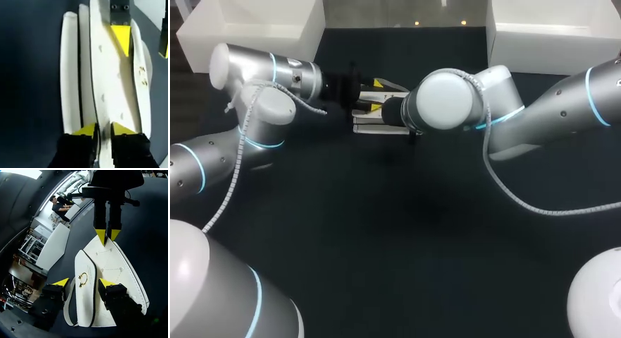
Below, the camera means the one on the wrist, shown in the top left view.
- more remote of pixel (99, 47) and pixel (56, 71): pixel (56, 71)
- line length the bag at (111, 77) to pixel (99, 47) (cm): 3.4
- camera-nearest of pixel (165, 121) and pixel (123, 88): pixel (123, 88)
- straight-line distance pixel (37, 113) to pixel (151, 134) (cm): 30.4
